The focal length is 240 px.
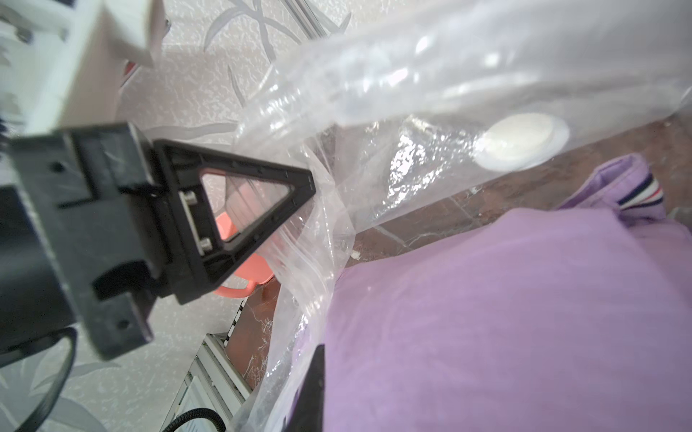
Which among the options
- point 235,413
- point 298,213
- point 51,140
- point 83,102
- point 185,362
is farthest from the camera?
point 185,362

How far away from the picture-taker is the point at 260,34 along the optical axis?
0.553m

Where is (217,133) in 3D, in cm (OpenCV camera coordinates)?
(-25.4, -16.4, 51.2)

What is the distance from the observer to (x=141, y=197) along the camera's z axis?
0.085 metres

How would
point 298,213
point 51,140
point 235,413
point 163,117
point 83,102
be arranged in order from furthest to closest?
1. point 163,117
2. point 235,413
3. point 298,213
4. point 83,102
5. point 51,140

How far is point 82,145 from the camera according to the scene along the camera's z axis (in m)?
0.070

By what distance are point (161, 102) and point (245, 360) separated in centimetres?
45.5

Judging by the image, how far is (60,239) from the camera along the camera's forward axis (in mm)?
67

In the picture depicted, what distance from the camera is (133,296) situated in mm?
76

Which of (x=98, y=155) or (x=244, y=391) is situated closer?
(x=98, y=155)

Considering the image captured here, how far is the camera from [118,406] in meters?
0.436

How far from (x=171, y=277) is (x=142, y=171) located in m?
0.044

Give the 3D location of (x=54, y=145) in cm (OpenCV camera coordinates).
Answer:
(-7.7, -1.8, 6.6)

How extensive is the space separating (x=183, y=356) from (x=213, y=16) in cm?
64.6

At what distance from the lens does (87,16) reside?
0.088 meters

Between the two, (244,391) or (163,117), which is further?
(163,117)

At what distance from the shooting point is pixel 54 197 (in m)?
0.066

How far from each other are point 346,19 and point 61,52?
64.8 centimetres

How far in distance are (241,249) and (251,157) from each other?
0.048m

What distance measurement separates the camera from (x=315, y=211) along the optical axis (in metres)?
0.156

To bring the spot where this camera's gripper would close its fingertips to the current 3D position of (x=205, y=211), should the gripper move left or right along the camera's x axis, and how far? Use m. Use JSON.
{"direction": "left", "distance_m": 0.061}

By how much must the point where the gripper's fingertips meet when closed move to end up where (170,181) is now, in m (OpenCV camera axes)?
(-0.069, -0.064, 0.004)

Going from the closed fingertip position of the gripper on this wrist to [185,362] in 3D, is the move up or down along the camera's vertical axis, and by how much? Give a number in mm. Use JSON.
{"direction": "down", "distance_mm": 231}

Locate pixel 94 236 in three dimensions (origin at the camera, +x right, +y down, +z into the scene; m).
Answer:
(-0.070, 0.005, 0.070)

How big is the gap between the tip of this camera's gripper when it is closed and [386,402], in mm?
101

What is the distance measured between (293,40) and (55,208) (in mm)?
682

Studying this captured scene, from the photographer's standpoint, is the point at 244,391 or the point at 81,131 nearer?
the point at 81,131
